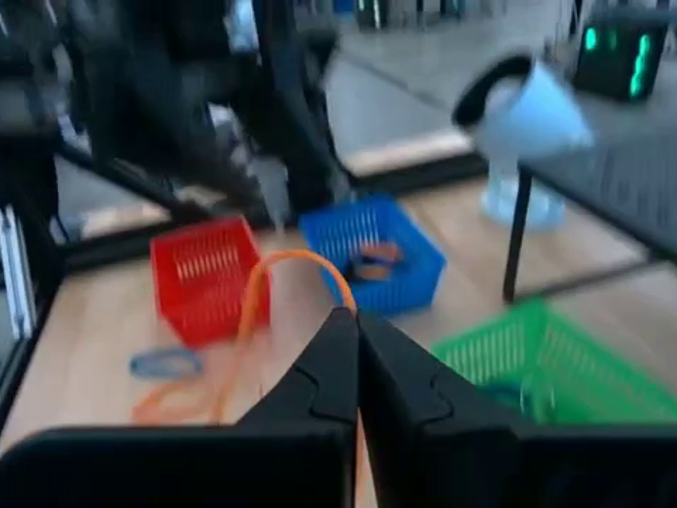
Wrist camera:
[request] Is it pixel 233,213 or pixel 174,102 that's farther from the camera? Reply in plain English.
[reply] Of pixel 233,213 and pixel 174,102, the camera is farther from pixel 233,213.
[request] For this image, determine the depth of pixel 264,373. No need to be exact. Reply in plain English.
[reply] Along the camera's viewing axis, pixel 264,373 is 17 inches out.
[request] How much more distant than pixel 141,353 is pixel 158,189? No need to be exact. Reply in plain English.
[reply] Compared with pixel 141,353, pixel 158,189 is farther from the lens by 4 inches.
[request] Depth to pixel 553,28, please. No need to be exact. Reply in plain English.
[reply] Relative to the camera, pixel 553,28 sits at a depth of 174 inches.
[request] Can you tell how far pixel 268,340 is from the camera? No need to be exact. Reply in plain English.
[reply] The depth of pixel 268,340 is 18 inches.
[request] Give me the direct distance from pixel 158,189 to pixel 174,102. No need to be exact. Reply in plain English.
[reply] As the crow flies, pixel 158,189 to pixel 174,102 is 17 inches.
